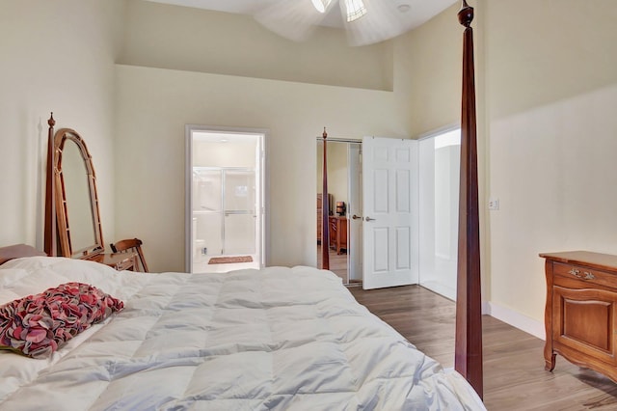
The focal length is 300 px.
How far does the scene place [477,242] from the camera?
3.30 ft

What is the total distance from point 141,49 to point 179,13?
656 millimetres

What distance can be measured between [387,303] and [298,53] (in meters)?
3.41

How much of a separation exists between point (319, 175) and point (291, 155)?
4.81 feet

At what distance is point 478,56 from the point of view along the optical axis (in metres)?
3.10

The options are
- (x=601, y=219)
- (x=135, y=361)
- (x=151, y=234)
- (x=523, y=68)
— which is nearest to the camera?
(x=135, y=361)

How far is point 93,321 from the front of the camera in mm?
1159

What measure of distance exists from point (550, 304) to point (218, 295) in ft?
7.34

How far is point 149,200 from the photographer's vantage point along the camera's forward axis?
136 inches

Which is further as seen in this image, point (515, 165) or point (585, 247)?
point (515, 165)

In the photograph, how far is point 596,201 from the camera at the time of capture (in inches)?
85.0

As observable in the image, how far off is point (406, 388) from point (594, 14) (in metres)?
2.94

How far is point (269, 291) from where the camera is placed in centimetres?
156

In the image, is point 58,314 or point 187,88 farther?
point 187,88

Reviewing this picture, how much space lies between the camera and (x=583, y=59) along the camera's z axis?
2234 millimetres

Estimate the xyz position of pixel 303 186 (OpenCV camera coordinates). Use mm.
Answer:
(-69, -243, 3869)

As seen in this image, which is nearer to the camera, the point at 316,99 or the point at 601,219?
the point at 601,219

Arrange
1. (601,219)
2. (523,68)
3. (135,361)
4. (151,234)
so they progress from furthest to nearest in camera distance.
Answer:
(151,234) > (523,68) > (601,219) > (135,361)

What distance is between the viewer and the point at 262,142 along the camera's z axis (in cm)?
379

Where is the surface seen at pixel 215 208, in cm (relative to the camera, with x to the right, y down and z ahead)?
(-196, 7, 632)

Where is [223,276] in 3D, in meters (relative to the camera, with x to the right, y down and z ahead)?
(-0.54, 0.45, 1.90)

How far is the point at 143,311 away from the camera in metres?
1.29

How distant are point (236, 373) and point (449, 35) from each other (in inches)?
162
